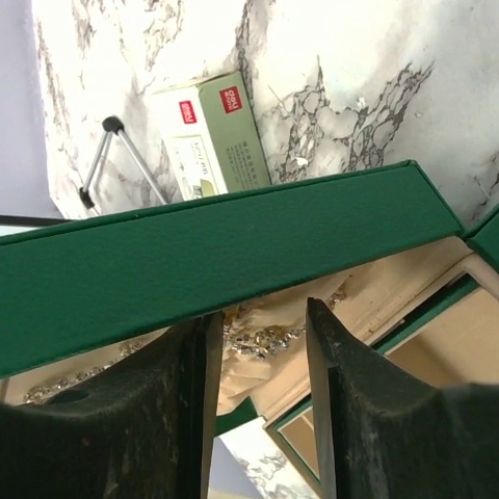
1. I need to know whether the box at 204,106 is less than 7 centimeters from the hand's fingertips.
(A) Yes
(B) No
(B)
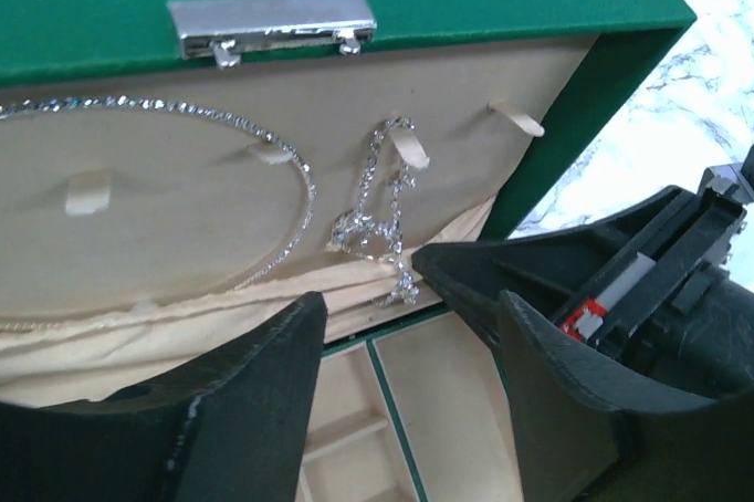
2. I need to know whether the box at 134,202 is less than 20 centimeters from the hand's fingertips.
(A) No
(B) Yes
(B)
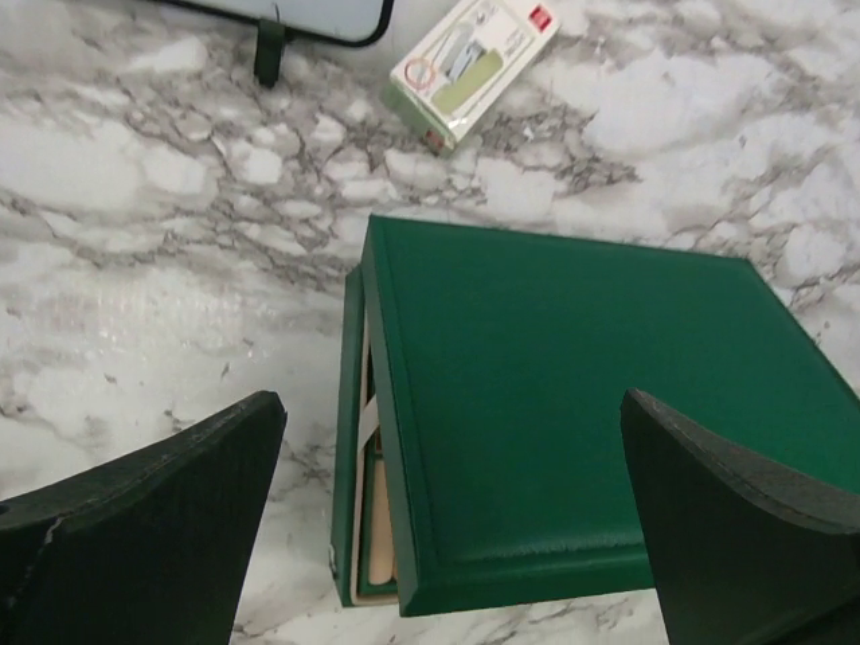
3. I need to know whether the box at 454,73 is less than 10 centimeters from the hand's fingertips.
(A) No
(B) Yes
(A)
